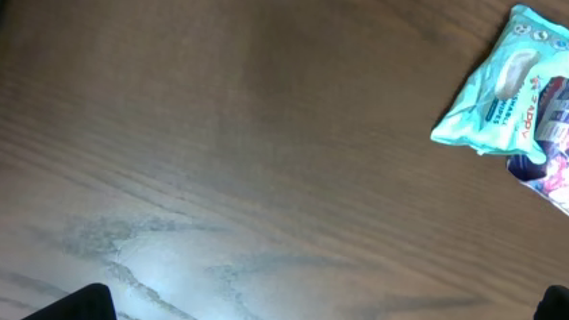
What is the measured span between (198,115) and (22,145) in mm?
117

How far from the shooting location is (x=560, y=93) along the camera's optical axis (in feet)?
0.964

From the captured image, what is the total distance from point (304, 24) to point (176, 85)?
0.337 feet

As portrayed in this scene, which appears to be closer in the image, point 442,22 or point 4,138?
point 4,138

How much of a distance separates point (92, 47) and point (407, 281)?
0.287 m

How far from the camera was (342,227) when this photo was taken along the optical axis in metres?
0.332

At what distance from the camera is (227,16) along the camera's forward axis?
319 millimetres

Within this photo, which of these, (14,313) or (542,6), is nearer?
(14,313)

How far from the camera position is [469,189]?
34.0 cm

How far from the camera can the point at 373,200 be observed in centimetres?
33.3

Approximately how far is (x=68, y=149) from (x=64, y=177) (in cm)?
2.0

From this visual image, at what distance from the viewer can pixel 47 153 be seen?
31.2cm

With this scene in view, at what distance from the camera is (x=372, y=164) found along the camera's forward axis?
33.2cm

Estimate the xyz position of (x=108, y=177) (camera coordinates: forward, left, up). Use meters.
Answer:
(0.316, 0.121, -0.012)

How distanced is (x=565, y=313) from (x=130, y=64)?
300 mm

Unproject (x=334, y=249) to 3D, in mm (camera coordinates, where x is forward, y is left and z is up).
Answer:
(332, -39, -68)

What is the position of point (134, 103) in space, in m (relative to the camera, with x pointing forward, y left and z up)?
(0.316, 0.103, 0.040)

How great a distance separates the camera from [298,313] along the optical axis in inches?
13.08

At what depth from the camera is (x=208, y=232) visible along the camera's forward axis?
32.4 centimetres

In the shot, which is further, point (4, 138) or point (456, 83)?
point (456, 83)

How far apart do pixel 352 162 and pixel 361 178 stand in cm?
1.4
